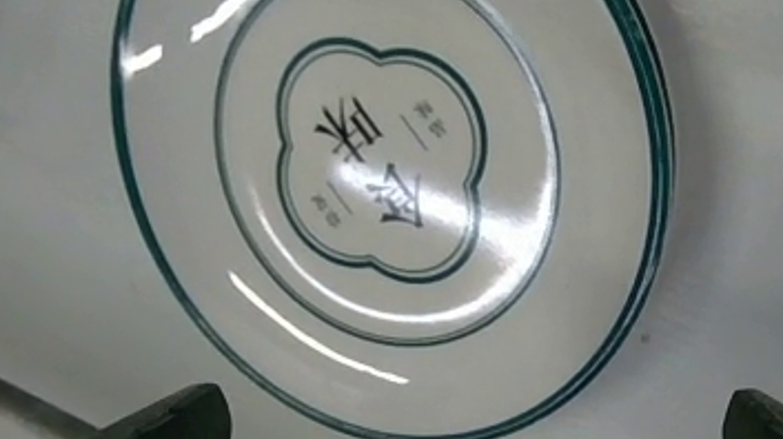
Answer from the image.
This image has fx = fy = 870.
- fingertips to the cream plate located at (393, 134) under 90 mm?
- No.
